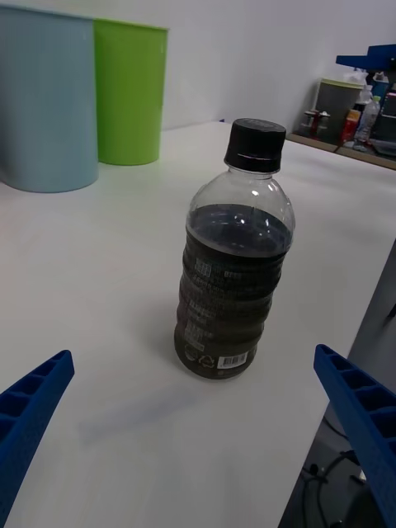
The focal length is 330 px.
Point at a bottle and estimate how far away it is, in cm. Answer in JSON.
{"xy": [236, 271], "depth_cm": 19.2}
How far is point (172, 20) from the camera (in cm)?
72.1
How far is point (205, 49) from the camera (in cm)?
84.7
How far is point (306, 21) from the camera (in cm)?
119.9
